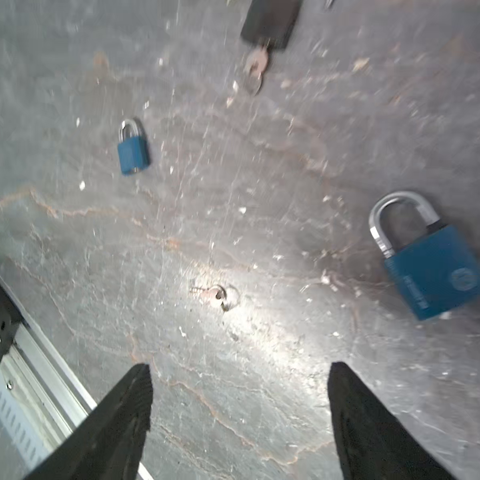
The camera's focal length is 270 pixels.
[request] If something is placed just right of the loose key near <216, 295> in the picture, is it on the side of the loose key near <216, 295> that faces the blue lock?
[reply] No.
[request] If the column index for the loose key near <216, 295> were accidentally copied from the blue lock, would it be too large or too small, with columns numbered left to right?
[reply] Too small.
